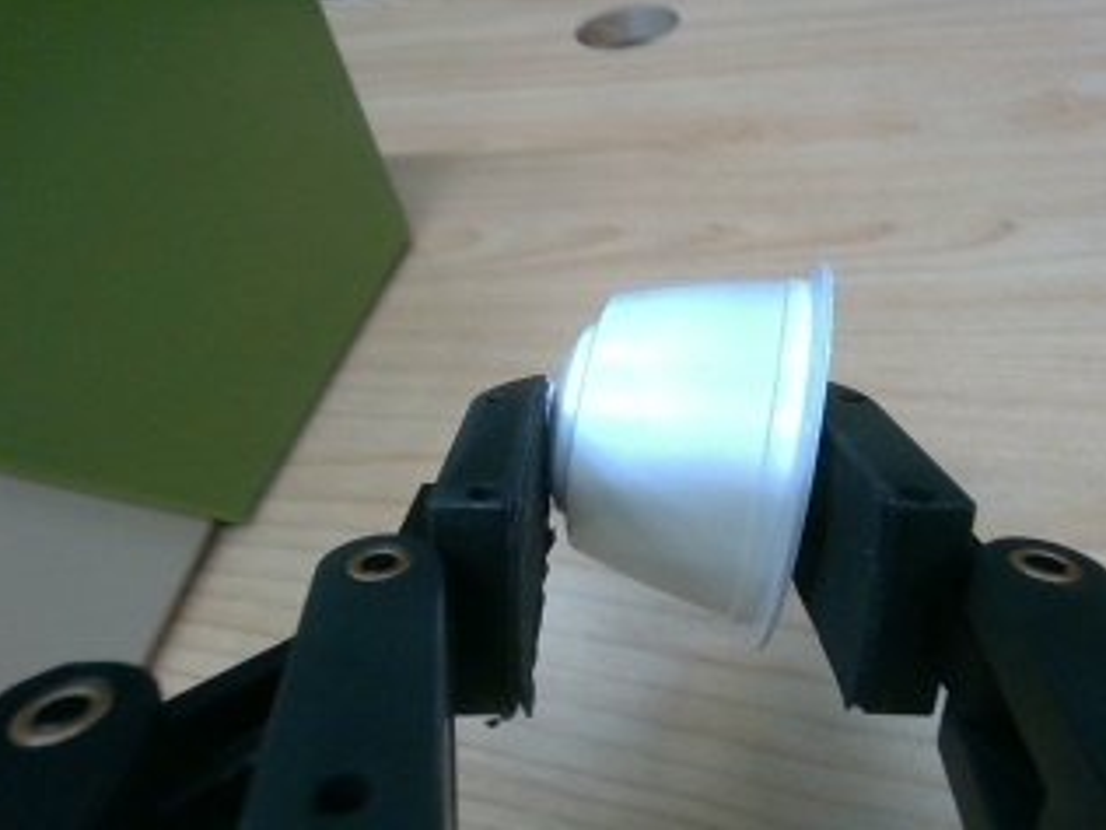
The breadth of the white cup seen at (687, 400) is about 3.2 cm.
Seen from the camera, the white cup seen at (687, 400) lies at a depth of 8.8 cm.
